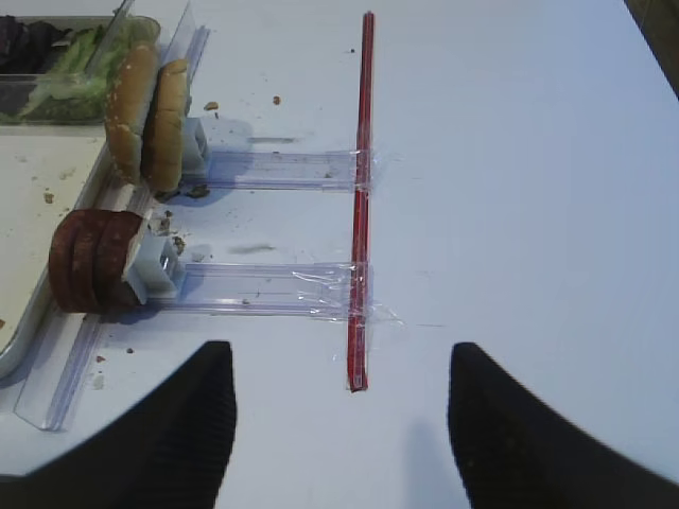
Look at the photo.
Sideways adjustment for the meat patties @ [93, 262] (metres)? Roughly is fine. Answer in JSON. Count right as positive. -> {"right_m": -0.14}
The gripper must shift which way to line up with the tray @ [22, 228], left or right? Answer in JSON. -> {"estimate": "left"}
Fingertips to the bun halves @ [166, 127], what's the distance (metres)? Roughly is fine. Answer in JSON. -> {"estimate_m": 0.25}
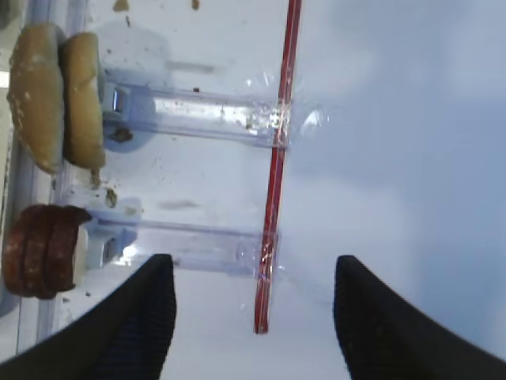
Sideways adjustment for the spare patties @ [39, 249] (metres)? Roughly is fine. Answer in JSON. Positive means right. -> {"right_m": -0.13}
The gripper must shift which way to line up with the red strip @ [274, 181], left or right? Answer in JSON. -> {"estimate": "right"}
